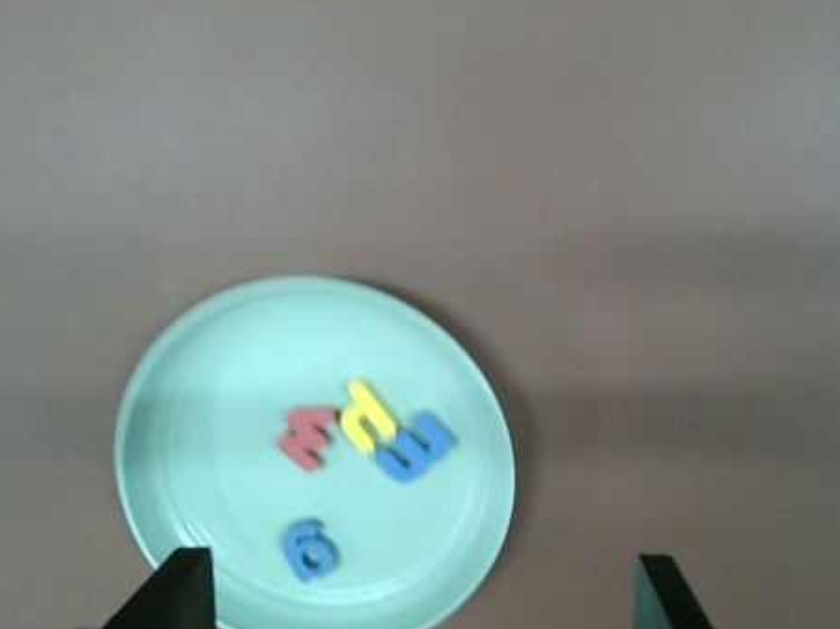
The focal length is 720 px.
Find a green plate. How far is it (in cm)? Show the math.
Position in the image: (266, 349)
Endpoints: (169, 328), (464, 599)
Apparent span = √((464 - 169)² + (599 - 328)²) = 401 px
Real span ≈ 19.9 cm
Distance = focal length × real span / apparent span = 720 × 19.9 / 401 = 35.7 cm
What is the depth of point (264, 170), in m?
0.35
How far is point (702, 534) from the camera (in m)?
0.38
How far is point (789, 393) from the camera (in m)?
0.37
